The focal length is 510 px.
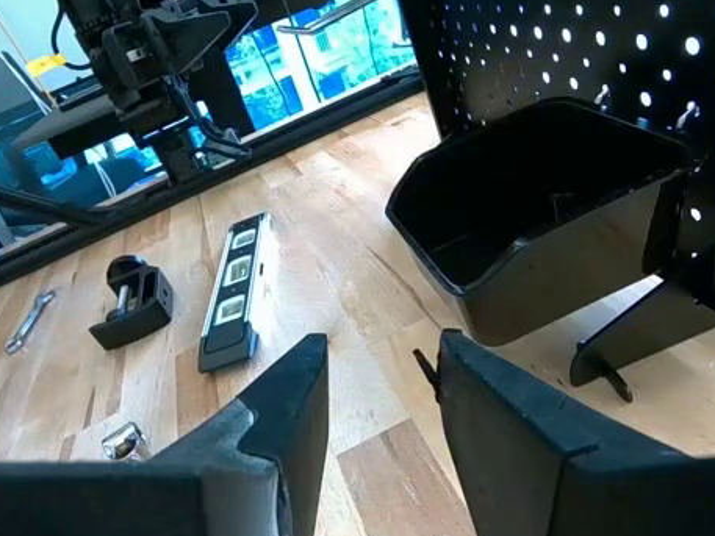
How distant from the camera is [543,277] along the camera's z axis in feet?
0.668

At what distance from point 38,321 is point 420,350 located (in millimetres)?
437

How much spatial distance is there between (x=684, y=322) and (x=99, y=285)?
0.536m

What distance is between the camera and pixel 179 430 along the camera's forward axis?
316mm

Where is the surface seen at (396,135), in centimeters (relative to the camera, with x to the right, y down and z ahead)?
(4.7, -16.4, 62.5)

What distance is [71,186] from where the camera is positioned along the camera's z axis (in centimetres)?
213.4

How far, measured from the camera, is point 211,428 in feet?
0.212

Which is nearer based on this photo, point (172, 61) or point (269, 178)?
point (172, 61)

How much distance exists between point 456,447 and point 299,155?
625 millimetres

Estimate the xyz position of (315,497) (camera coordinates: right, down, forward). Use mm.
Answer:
(-7, 40, 87)

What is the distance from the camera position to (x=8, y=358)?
476mm

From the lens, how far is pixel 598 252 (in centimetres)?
20.6

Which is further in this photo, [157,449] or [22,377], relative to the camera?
[22,377]

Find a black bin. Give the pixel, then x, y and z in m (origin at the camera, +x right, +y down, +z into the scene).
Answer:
(532, 205), at (0.098, -0.035, 0.287)

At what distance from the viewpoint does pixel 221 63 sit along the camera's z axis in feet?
3.216

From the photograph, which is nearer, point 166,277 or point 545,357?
point 545,357

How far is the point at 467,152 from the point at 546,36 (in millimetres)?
79

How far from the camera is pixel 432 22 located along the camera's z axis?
404 millimetres
